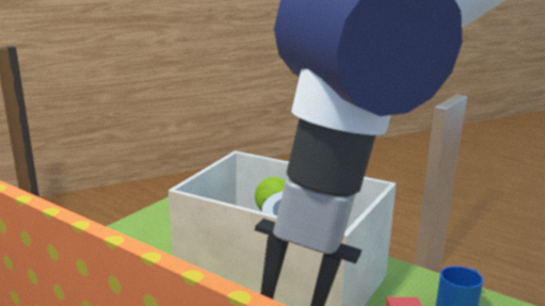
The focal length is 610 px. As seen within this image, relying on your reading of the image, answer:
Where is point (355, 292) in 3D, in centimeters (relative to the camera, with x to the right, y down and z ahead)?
(15.6, 26.5, 117.7)

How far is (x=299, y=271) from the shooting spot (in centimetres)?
113.4

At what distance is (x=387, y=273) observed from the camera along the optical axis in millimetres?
1368

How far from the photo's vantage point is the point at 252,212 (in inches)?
45.02

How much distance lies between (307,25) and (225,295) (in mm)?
234

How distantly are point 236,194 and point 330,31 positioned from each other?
3.438 ft

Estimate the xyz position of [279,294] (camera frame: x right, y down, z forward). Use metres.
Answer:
(0.014, 0.272, 1.174)

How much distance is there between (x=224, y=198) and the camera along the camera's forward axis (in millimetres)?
1423

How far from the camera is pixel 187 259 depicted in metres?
1.264

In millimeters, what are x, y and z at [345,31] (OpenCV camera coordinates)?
(48, -82, 433)

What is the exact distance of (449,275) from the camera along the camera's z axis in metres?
1.259

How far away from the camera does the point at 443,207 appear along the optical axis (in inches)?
101.08

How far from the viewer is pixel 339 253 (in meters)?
0.524

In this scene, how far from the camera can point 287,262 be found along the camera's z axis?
1.141 metres
